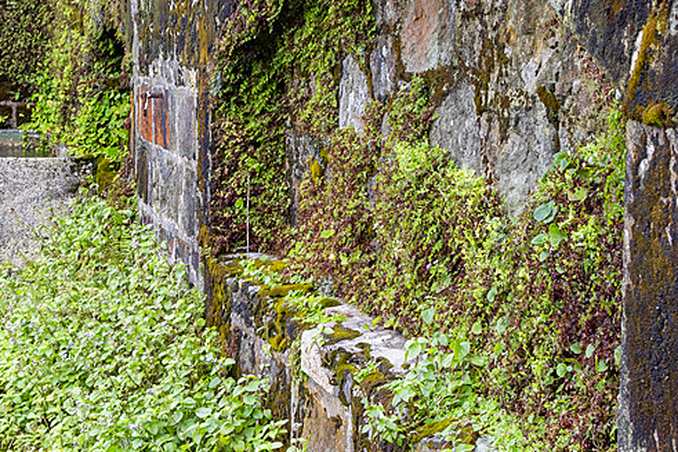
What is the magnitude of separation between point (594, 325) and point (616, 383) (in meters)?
0.12

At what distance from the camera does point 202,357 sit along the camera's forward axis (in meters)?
3.74

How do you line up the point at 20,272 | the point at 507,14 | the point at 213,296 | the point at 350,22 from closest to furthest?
the point at 507,14 → the point at 350,22 → the point at 213,296 → the point at 20,272

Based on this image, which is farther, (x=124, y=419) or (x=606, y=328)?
(x=124, y=419)

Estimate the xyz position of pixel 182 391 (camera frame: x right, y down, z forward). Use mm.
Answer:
(-528, 557, 3577)

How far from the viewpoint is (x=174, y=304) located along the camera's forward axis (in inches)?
165

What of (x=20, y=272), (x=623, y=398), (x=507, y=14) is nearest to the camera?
(x=623, y=398)

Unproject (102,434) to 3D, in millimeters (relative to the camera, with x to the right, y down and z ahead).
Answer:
(-793, 697, 3555)

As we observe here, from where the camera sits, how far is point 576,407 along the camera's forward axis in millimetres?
2022

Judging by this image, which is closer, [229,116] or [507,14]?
[507,14]

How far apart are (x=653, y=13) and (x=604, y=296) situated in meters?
0.64

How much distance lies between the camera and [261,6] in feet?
11.3

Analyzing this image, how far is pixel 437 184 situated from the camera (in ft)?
9.03

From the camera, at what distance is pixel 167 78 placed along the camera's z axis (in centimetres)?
461

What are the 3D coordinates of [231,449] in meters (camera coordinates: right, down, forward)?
(-0.33, 0.68, 3.28)

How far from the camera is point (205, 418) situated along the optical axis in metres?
3.42

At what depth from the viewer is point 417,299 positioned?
2.78m

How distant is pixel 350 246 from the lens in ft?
10.7

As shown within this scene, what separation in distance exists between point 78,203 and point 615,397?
4554mm

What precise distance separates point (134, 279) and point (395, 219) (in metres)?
2.01

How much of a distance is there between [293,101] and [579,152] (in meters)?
1.83

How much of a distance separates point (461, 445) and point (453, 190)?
74cm

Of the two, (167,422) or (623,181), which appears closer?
(623,181)
